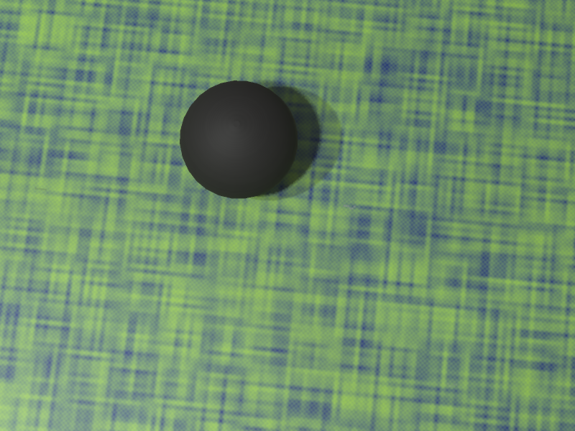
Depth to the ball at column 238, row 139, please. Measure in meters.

0.366 meters

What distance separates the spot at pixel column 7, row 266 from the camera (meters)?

0.396 meters

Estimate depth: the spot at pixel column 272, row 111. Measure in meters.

0.372 meters

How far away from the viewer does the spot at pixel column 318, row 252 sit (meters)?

0.397 meters

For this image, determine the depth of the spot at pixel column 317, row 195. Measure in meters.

0.401 meters

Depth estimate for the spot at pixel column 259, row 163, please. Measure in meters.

0.369 meters

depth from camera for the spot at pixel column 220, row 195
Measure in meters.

0.384 meters

